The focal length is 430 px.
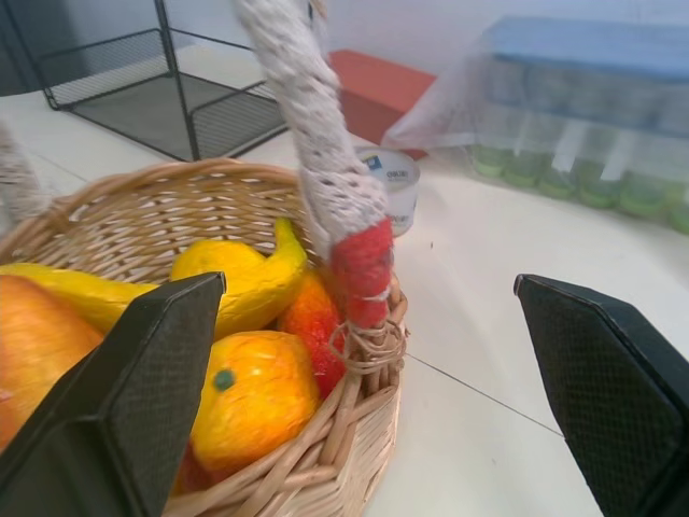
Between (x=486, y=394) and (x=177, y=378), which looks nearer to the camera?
(x=177, y=378)

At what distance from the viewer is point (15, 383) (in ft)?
0.448

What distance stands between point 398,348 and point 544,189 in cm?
35.9

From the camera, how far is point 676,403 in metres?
0.056

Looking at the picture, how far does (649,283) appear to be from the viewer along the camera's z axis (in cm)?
33.1

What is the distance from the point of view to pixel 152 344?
0.066 m

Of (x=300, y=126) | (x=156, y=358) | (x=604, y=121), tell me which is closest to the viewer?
(x=156, y=358)

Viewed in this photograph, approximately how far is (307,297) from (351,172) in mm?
133

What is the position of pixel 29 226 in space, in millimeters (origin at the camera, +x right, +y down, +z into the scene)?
(-152, -15, 207)

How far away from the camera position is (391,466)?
225mm

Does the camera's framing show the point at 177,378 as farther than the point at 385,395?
No

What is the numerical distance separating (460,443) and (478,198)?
10.28 inches

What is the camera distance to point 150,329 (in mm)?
67

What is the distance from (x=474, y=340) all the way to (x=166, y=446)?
25.0 centimetres

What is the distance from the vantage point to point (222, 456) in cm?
14.3

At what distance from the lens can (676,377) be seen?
0.059 m

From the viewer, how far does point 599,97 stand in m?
0.357

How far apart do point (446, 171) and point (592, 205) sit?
147mm

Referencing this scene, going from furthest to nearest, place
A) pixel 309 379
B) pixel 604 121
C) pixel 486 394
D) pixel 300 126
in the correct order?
pixel 604 121, pixel 486 394, pixel 309 379, pixel 300 126

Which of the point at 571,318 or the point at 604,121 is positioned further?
the point at 604,121

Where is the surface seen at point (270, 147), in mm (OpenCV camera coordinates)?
(-81, -132, 507)

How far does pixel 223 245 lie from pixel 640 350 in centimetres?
21.6

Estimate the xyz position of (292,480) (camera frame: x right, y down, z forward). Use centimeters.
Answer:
(-1.3, 6.3, 11.9)
